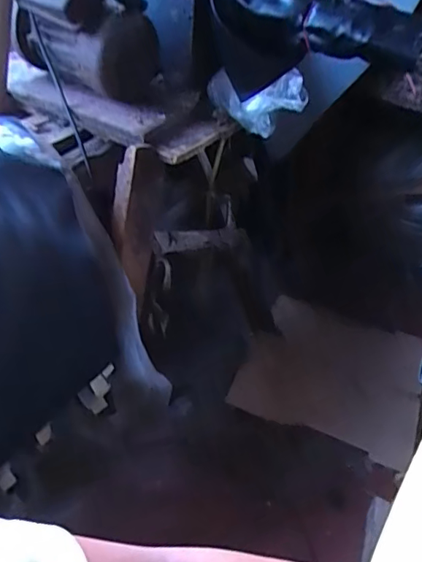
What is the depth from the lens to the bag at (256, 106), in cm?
110.2
